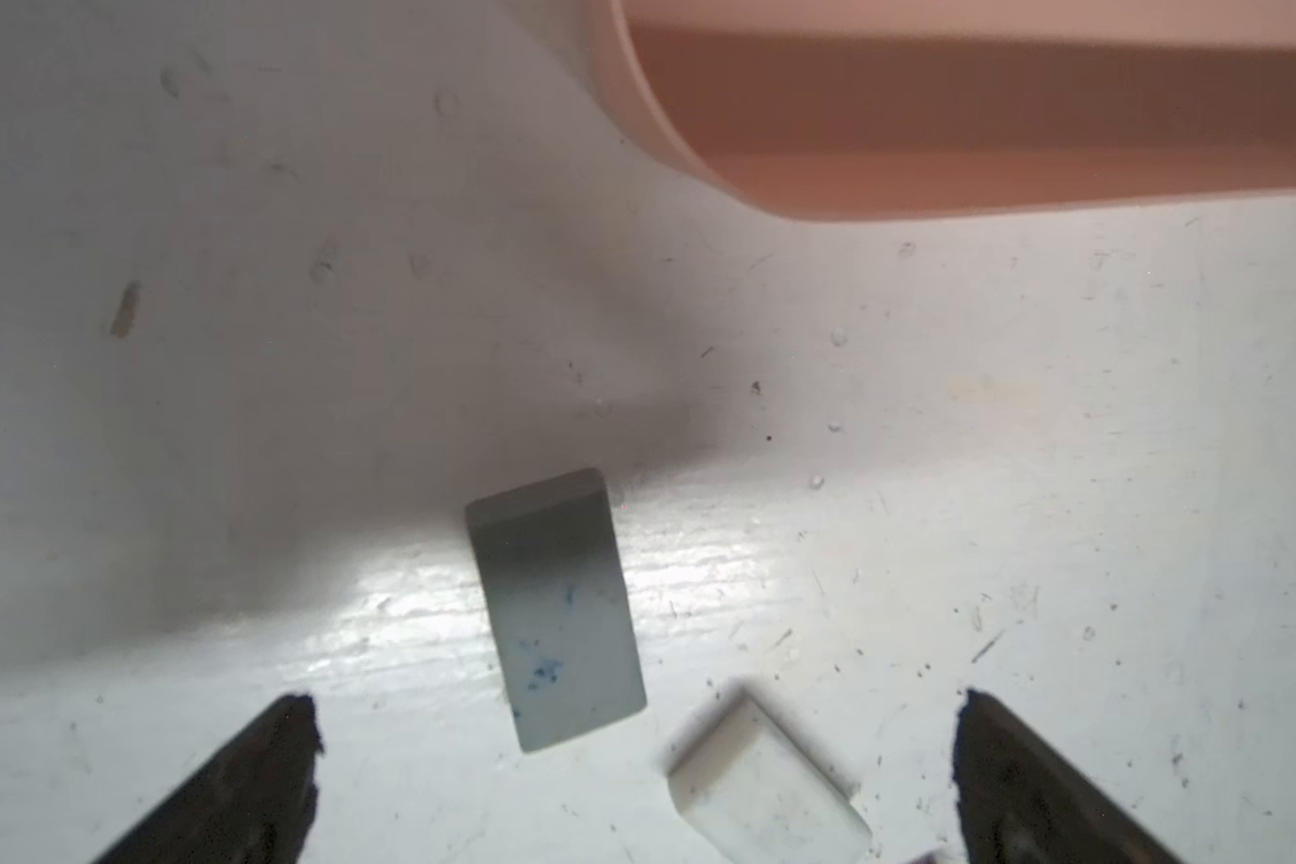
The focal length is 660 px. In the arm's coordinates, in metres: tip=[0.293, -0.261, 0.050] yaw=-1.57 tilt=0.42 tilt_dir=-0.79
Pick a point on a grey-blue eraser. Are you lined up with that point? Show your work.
Grey-blue eraser: pixel (565, 606)
Where the gripper would land: (586, 623)
Gap right in the image ≈ -0.004 m
Gap up in the image ≈ 0.004 m
Image right, in the arm's axes = (cos(yaw), sin(yaw)) = (cos(-1.57), sin(-1.57)) = (0.001, -1.000)
Image up, in the arm's axes = (-sin(yaw), cos(yaw)) = (1.000, 0.001)
Move = gap right * image right + gap up * image up = -0.004 * (0.001, -1.000) + 0.004 * (1.000, 0.001) = (0.004, 0.004) m
New position = tip + move = (0.293, -0.261) + (0.004, 0.004) = (0.297, -0.257) m
Length of the move = sqrt(0.004^2 + 0.004^2) = 0.006 m
Lined up (within 0.02 m)? 0.006 < 0.02, so yes
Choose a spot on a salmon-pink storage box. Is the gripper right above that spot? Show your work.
Salmon-pink storage box: pixel (1015, 31)
Where the gripper would land: (586, 623)
Gap right in the image ≈ 0.085 m
Gap up in the image ≈ 0.101 m
Image right, in the arm's axes = (cos(yaw), sin(yaw)) = (cos(-1.57), sin(-1.57)) = (0.001, -1.000)
Image up, in the arm's axes = (-sin(yaw), cos(yaw)) = (1.000, 0.001)
Move = gap right * image right + gap up * image up = 0.085 * (0.001, -1.000) + 0.101 * (1.000, 0.001) = (0.101, -0.085) m
New position = tip + move = (0.293, -0.261) + (0.101, -0.085) = (0.394, -0.346) m
Length of the move = sqrt(0.101^2 + (-0.085)^2) = 0.132 m
Lined up (within 0.02 m)? 0.132 >= 0.02, so no
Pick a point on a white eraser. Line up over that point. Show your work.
White eraser: pixel (766, 794)
Where the gripper would land: (586, 623)
Gap right in the image ≈ 0.038 m
Gap up in the image ≈ -0.043 m
Image right, in the arm's axes = (cos(yaw), sin(yaw)) = (cos(-1.57), sin(-1.57)) = (0.001, -1.000)
Image up, in the arm's axes = (-sin(yaw), cos(yaw)) = (1.000, 0.001)
Move = gap right * image right + gap up * image up = 0.038 * (0.001, -1.000) + (-0.043) * (1.000, 0.001) = (-0.043, -0.038) m
New position = tip + move = (0.293, -0.261) + (-0.043, -0.038) = (0.250, -0.299) m
Length of the move = sqrt((-0.043)^2 + (-0.038)^2) = 0.057 m
Lined up to begin with (within 0.02 m)? 0.057 >= 0.02, so no
